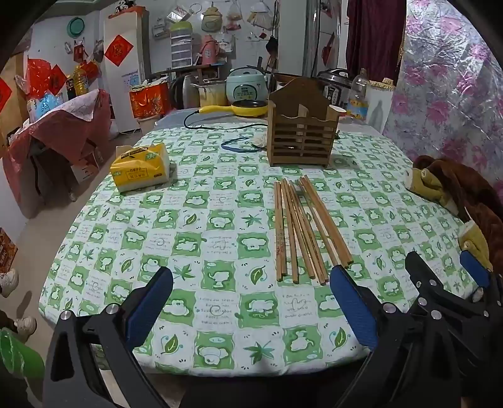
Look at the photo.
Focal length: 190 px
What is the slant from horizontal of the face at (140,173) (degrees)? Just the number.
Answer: 83
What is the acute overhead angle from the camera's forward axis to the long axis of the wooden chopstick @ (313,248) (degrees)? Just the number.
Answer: 5
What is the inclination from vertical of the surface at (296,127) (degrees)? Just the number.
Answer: 1
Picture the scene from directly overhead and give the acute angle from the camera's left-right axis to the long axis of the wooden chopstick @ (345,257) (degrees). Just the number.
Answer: 81
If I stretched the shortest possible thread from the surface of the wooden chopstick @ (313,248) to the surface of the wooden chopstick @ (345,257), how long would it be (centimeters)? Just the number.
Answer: 2.0
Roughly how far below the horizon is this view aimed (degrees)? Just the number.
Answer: 42
